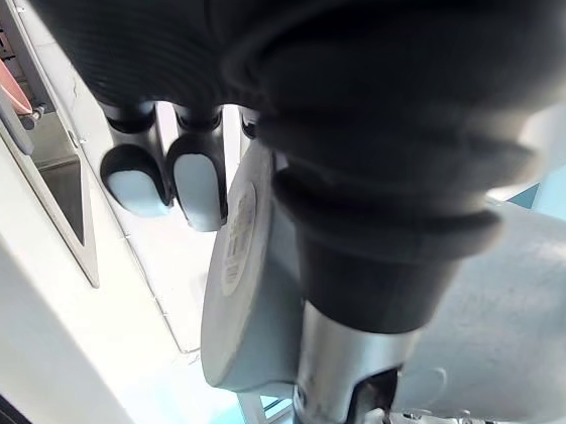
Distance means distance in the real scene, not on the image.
Prompt: Measure how far the point at [348, 398] and the point at [35, 350] are from each other.
Response: 154 mm

Prompt: need distance the point at [318, 223] to the point at [556, 343]
Response: 103 mm

Prompt: Would you say the point at [153, 279] is behind the point at [348, 398], depth-wise, from the camera's view? Write 1 for yes and 0 for no.
Response: 1

Prompt: Camera-wise, the point at [35, 350] or the point at [556, 343], which is closer?
Response: the point at [556, 343]

